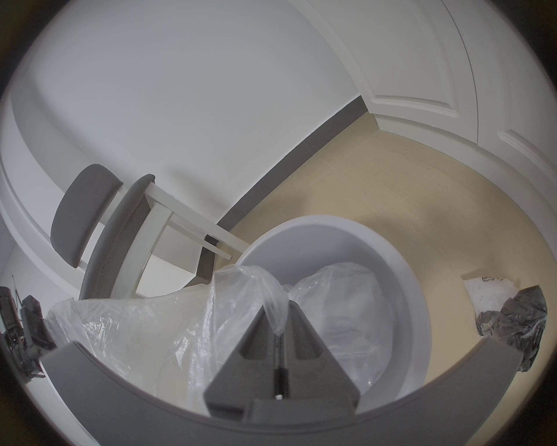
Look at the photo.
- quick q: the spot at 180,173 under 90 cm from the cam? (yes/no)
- yes
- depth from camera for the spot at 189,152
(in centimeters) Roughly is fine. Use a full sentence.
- The depth of the spot at 189,152 is 59 cm.
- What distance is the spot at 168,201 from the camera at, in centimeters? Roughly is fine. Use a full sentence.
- Along the camera's viewing axis, the spot at 168,201 is 25 cm out.
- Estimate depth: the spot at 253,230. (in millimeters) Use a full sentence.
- From the lens, the spot at 253,230 is about 711 mm away.
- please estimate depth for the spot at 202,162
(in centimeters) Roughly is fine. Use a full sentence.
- The estimated depth of the spot at 202,162 from the camera is 63 cm.
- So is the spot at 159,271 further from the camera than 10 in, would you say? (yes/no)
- yes
